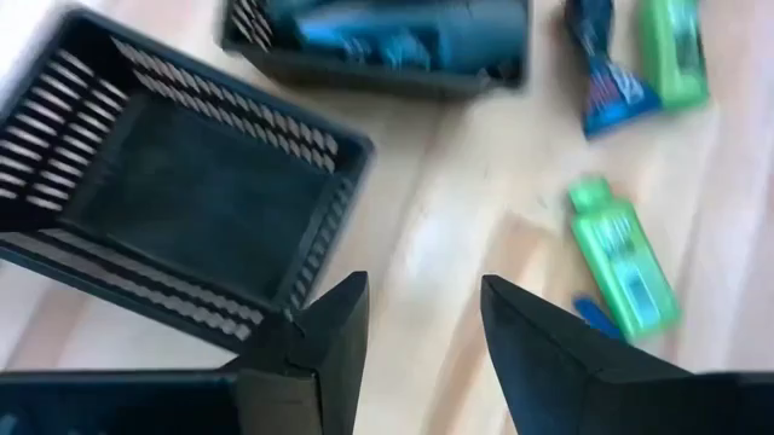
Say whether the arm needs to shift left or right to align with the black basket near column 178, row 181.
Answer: left
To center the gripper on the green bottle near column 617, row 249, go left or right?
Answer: right
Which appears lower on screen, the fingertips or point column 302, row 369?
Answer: point column 302, row 369
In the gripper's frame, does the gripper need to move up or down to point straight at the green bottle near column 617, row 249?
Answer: down
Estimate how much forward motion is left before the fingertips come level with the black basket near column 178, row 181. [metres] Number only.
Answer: 0.116
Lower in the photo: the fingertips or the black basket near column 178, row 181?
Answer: the fingertips
